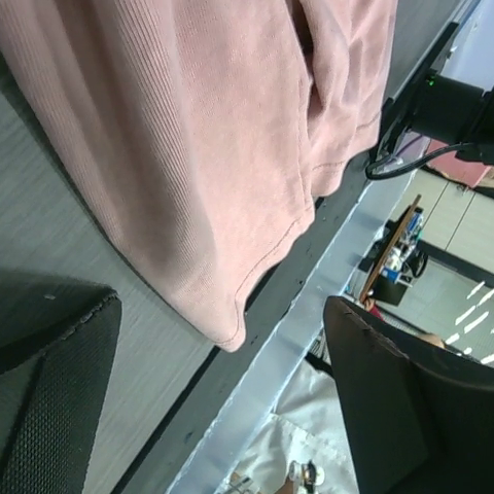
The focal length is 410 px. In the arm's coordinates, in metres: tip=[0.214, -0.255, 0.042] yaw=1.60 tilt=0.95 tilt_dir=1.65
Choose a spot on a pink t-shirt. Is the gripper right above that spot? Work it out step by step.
Pink t-shirt: pixel (212, 154)
Spot straight below the gripper: (178, 271)
Gap right in the picture ≈ 0.024 m
Gap up in the picture ≈ 0.039 m
Picture right, in the arm's axes = (cos(yaw), sin(yaw)) = (cos(1.60), sin(1.60)) = (-0.029, 1.000)
Picture up, in the arm's axes = (-sin(yaw), cos(yaw)) = (-1.000, -0.029)
Move = gap right × picture right + gap up × picture up = 0.024 × (-0.029, 1.000) + 0.039 × (-1.000, -0.029) = (-0.040, 0.023) m
Goal = tip + move = (0.214, -0.255) + (-0.040, 0.023) = (0.174, -0.232) m
Length of the move = √((-0.040)² + 0.023²) = 0.046 m
Lined up (within 0.02 m)? 0.046 ≥ 0.02, so no
